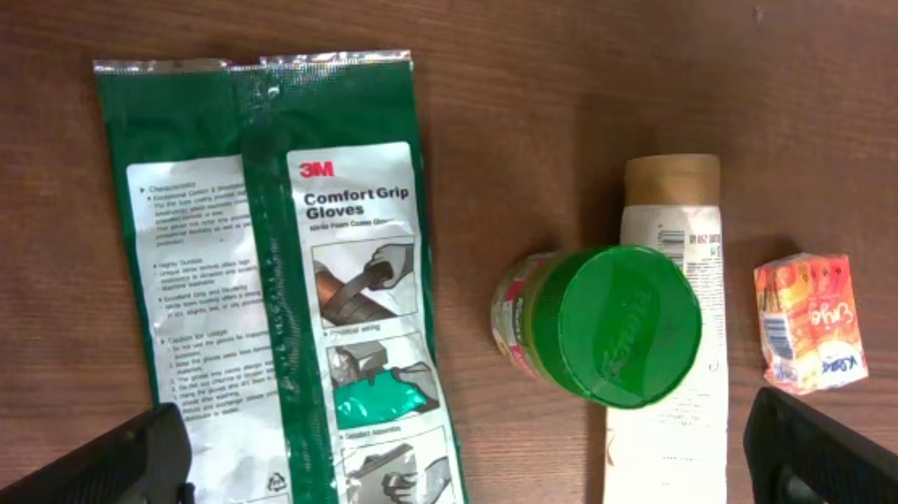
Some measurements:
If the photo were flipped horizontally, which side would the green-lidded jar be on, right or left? left
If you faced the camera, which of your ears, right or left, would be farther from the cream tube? right
